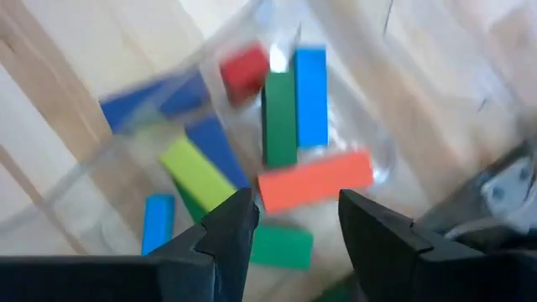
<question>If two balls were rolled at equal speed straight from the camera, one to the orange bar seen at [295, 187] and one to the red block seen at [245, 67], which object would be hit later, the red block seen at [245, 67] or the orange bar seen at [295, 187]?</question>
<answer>the orange bar</answer>
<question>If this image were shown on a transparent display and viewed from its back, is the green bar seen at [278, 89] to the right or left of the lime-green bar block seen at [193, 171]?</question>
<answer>left</answer>
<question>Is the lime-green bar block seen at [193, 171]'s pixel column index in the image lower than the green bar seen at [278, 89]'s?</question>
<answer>yes</answer>
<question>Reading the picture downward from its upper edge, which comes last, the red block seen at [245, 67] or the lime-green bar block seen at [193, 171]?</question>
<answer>the lime-green bar block</answer>
